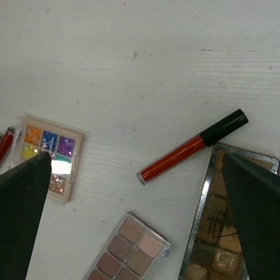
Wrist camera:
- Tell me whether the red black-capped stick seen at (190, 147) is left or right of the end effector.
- right
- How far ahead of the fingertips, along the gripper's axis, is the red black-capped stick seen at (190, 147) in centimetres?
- roughly 6.0 cm
